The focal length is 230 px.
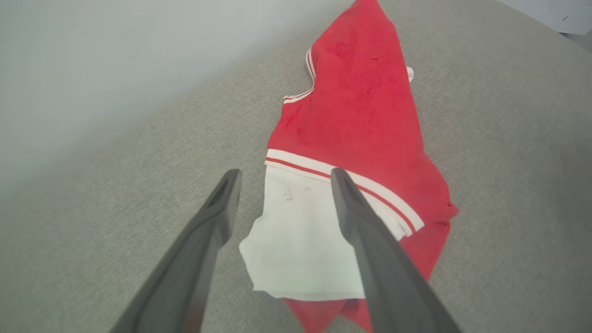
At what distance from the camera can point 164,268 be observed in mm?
61

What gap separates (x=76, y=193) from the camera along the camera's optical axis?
0.793 feet

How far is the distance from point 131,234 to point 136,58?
0.285 m

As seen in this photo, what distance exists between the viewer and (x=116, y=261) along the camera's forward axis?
202 millimetres

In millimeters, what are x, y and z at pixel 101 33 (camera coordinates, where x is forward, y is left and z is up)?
(299, 267, 173)

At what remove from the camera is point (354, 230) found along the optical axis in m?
0.077

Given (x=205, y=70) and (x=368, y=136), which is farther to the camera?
(x=205, y=70)

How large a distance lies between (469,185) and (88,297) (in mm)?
374

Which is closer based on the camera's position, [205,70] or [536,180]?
[536,180]

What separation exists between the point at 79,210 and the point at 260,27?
1.389 feet

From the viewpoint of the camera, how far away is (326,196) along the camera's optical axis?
19.3cm

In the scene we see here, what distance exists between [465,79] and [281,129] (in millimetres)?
253

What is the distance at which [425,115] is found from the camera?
26.5 centimetres

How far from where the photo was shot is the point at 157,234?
0.211m

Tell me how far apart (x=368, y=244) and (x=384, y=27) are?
253mm

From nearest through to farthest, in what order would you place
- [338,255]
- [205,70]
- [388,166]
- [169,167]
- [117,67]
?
[338,255] < [388,166] < [169,167] < [117,67] < [205,70]

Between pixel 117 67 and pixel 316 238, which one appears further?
pixel 117 67

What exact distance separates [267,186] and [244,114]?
4.06 inches

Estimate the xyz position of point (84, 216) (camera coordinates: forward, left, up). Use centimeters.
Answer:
(22.6, 21.9, -6.0)

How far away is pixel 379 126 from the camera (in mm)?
213

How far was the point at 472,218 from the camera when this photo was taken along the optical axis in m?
0.213

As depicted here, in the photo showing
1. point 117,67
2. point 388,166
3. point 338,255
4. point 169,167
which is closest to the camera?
point 338,255

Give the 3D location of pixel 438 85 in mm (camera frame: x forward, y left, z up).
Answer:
(287, -184, 95)
